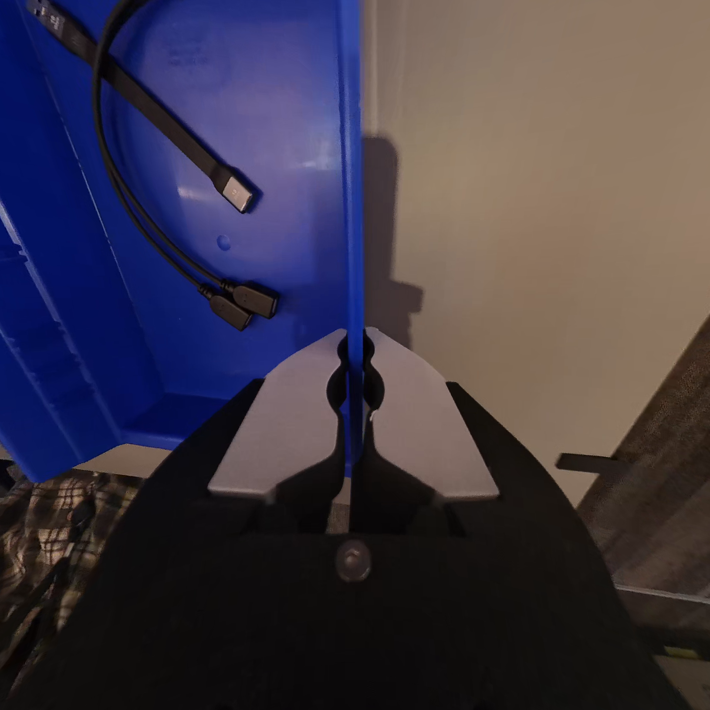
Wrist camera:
range to the spot at pixel (128, 78): 0.16 m
distance between the spot at pixel (128, 78) and the spot at pixel (380, 384): 0.22 m
the spot at pixel (330, 469) observed depth: 0.07 m
true distance the spot at pixel (215, 100) to the spot at pixel (261, 147): 0.03 m
sensor-to-spot at pixel (215, 100) distance: 0.16 m
the spot at pixel (330, 469) to the spot at pixel (459, 648) dist: 0.04 m
measured depth of the spot at pixel (459, 648): 0.04 m
distance camera to the spot at pixel (261, 147): 0.17 m
